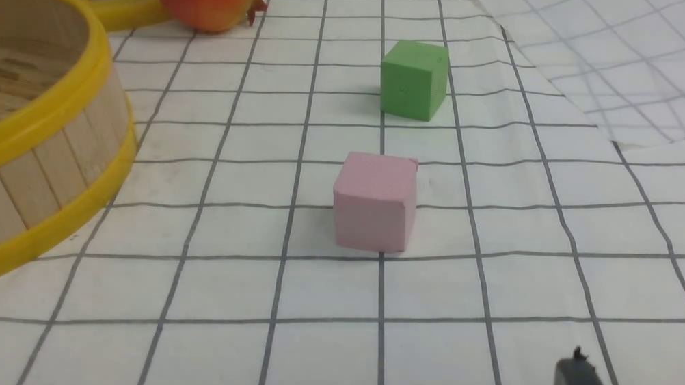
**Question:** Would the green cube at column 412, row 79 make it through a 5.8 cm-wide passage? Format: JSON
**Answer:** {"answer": true}

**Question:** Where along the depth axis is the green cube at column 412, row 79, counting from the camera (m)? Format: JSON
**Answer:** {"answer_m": 0.373}

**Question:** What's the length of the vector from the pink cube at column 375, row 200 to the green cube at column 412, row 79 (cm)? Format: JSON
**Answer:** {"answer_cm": 12.3}

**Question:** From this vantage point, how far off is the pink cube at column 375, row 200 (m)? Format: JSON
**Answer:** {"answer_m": 0.282}

